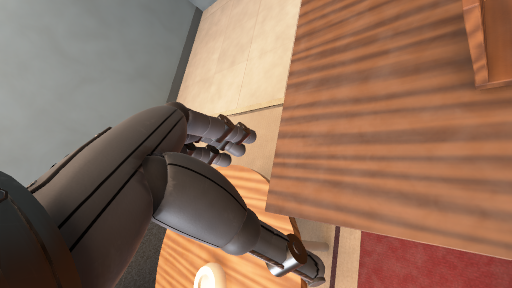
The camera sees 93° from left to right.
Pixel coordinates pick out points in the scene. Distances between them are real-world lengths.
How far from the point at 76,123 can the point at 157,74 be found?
108.0 cm

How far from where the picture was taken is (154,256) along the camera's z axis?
6.675 ft

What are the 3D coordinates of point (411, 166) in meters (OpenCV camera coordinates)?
(0.238, 0.034, 0.375)

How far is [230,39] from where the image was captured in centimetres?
273.9

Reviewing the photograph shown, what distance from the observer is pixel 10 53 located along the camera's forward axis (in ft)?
7.13

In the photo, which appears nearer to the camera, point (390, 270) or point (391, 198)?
point (391, 198)

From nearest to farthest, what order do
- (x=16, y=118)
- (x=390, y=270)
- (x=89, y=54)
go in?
1. (x=390, y=270)
2. (x=16, y=118)
3. (x=89, y=54)

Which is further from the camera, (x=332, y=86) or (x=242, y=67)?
(x=242, y=67)

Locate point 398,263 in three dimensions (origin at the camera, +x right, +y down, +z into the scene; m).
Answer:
(0.586, 0.492, 1.007)

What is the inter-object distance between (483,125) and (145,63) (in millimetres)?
3295

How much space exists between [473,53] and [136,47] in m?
3.32

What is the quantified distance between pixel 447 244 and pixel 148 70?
3304 millimetres

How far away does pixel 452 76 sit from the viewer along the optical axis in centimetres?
37.5

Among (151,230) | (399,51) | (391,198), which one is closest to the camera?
(391,198)

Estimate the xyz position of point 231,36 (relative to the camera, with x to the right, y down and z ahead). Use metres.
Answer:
(-0.275, -1.206, 2.745)

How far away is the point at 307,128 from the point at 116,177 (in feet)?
1.63

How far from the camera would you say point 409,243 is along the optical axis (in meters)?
1.00

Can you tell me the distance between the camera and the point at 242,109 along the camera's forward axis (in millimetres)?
2117

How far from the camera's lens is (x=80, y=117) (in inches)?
98.89

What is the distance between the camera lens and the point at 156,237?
6.739 ft

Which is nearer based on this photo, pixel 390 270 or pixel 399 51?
pixel 399 51

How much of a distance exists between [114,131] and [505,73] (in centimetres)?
45.2

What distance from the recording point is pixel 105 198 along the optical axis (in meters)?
0.06
